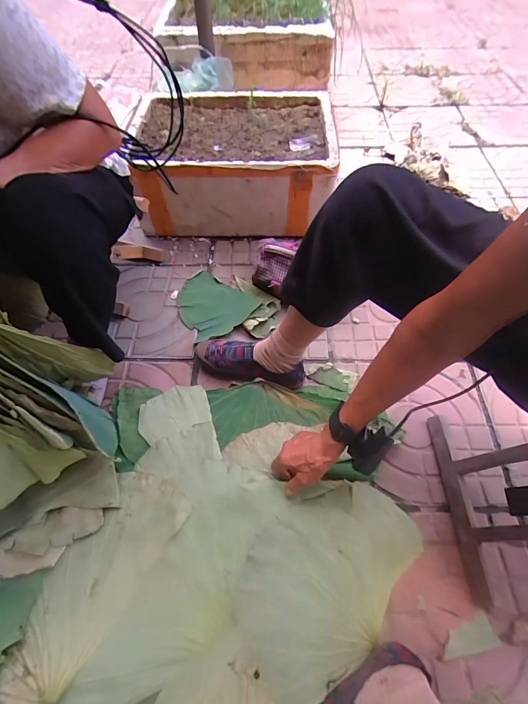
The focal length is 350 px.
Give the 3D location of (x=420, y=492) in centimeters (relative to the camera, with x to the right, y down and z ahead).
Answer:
(28.7, 25.7, 63.9)

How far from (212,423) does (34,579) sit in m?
0.361

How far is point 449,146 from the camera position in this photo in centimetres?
117.9

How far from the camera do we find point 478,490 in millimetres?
635

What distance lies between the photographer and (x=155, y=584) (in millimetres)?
536

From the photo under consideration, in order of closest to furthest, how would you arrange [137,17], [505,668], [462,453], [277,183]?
[505,668]
[462,453]
[277,183]
[137,17]

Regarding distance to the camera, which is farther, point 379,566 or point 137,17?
point 137,17

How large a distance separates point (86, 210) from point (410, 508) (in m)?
0.694

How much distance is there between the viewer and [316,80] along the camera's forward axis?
1.053 metres

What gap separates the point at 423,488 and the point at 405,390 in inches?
12.61

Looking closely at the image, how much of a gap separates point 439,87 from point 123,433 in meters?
1.671

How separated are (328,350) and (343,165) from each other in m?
0.712

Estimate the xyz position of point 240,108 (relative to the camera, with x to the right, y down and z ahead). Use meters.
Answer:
(-0.065, -0.667, 0.954)

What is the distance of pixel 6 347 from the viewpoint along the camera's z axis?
1.508 ft

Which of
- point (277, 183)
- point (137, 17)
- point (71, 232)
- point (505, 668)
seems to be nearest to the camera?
point (71, 232)

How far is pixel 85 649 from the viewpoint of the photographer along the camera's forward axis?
19.34 inches

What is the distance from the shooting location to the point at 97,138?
1.568 feet

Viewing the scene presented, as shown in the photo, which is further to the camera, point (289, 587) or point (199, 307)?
point (199, 307)

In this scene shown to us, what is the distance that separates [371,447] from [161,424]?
399mm

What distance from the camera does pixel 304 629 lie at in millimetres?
511

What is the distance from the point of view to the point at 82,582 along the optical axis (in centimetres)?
53.5

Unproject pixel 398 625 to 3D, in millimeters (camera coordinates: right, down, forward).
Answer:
(207, 420, 535)
